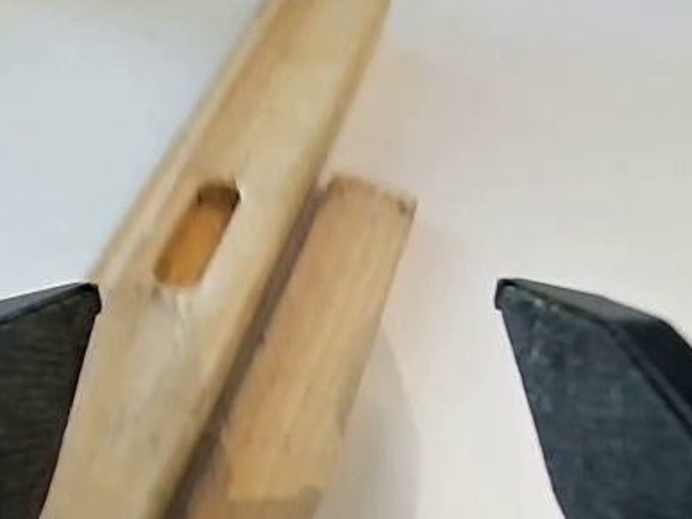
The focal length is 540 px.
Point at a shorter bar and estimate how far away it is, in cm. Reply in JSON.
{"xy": [310, 340], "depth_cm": 10.7}
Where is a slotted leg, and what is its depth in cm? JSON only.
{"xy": [272, 92], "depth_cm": 13.3}
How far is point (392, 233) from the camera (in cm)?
11.9
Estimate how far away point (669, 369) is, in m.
0.062
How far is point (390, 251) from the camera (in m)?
0.117
